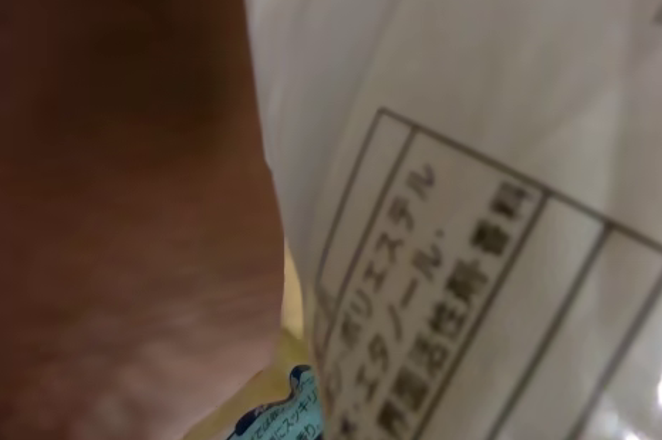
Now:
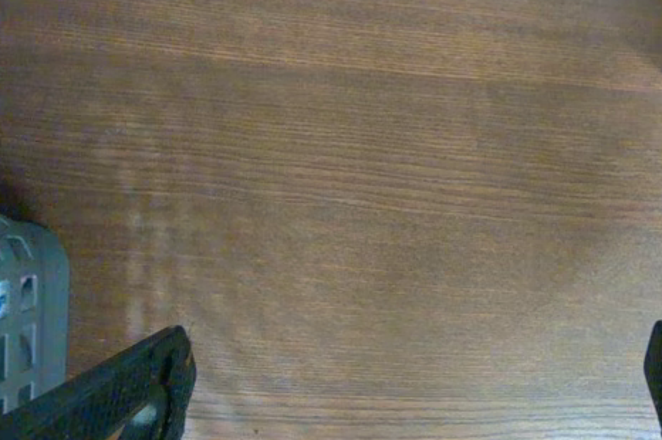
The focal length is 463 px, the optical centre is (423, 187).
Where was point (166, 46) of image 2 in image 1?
out of view
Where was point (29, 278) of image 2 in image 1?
out of view
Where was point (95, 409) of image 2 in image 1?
on the gripper
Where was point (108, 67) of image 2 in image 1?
out of view
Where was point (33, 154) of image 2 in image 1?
out of view
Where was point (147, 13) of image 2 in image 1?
out of view
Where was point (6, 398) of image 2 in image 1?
out of view
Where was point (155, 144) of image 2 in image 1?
out of view
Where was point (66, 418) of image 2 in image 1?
on the gripper
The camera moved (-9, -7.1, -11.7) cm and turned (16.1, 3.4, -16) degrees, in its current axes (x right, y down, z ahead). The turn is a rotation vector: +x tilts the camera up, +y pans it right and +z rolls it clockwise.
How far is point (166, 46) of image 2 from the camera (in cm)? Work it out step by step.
In image 1: out of view, so can't triangulate
Depth by eye ≈ 35.0 cm
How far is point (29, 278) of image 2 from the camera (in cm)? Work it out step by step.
In image 1: out of view, so can't triangulate
Depth by eye ≈ 29.8 cm
